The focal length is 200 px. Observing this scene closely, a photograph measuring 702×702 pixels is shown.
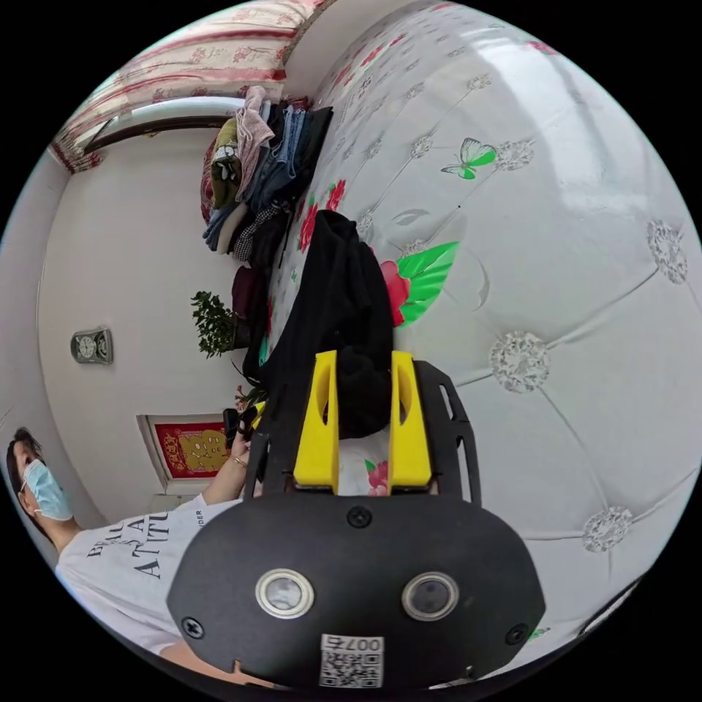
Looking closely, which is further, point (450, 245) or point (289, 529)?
point (450, 245)

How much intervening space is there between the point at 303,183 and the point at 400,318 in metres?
0.638

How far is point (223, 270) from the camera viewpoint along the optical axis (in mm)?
1364

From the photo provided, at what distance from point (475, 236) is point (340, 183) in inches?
12.87

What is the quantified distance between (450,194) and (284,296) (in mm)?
583

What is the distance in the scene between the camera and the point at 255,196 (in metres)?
0.549

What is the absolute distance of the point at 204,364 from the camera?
141.9 cm

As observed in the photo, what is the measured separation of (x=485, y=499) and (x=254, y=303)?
106.5 cm

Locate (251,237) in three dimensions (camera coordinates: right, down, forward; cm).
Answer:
(-44.9, -53.3, 74.8)

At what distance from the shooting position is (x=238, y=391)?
1464 millimetres

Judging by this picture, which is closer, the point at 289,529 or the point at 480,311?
the point at 289,529

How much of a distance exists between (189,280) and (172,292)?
0.560 ft

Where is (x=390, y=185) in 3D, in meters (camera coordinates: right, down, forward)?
(0.043, -0.197, 0.183)

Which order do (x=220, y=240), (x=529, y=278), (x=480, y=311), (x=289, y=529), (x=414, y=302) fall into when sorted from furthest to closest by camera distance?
(x=220, y=240)
(x=414, y=302)
(x=480, y=311)
(x=529, y=278)
(x=289, y=529)

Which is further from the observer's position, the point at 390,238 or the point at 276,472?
the point at 390,238

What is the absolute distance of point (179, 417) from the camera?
147.7 centimetres

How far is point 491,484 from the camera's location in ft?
0.313

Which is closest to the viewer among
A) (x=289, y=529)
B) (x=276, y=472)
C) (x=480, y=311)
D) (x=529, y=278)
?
(x=289, y=529)

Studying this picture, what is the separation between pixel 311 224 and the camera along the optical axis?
429mm

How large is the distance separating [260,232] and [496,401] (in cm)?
97.8

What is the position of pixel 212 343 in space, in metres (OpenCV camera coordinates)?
(-0.856, -0.093, 1.078)

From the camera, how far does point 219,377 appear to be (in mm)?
1496

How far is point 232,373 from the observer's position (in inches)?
60.73
